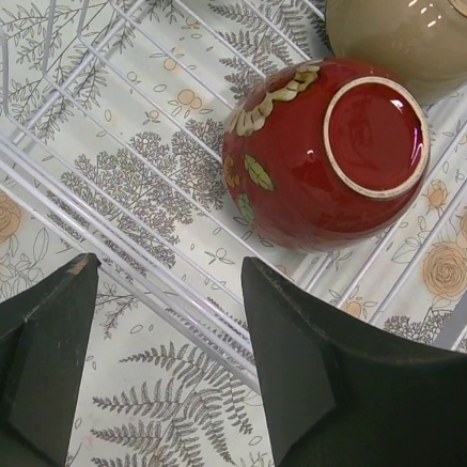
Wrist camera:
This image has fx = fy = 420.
Prompt: Not the length, the width: how wide is the red bowl at pixel <326, 141>?
Response: 4.1 inches

